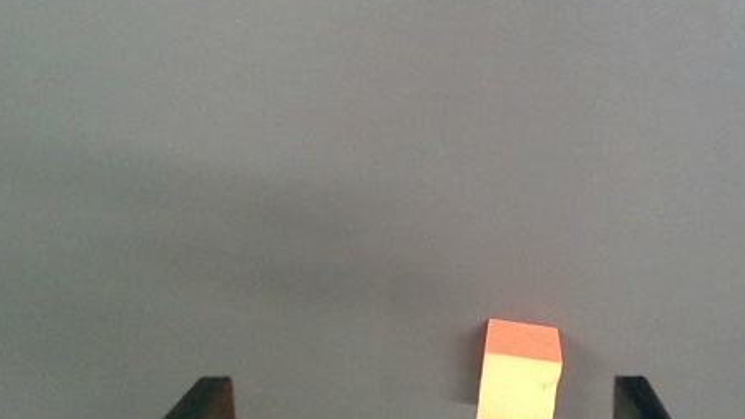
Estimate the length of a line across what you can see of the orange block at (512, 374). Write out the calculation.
True size ≈ 6.2 cm
Opposite edges: (480, 370), (559, 380)
Size in pixels = sqrt((559 - 480)^2 + (380 - 370)^2) = 80 px
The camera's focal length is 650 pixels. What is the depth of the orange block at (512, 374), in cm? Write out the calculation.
Depth = focal length * true size / size in pixels = 650 * 6.2 / 80 = 50.4 cm
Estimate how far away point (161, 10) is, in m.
0.527
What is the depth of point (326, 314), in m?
0.570
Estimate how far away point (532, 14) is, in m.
0.505
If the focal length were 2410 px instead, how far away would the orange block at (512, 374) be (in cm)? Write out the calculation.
Depth = focal length * true size / size in pixels = 2410 * 6.2 / 80 = 186.8 cm
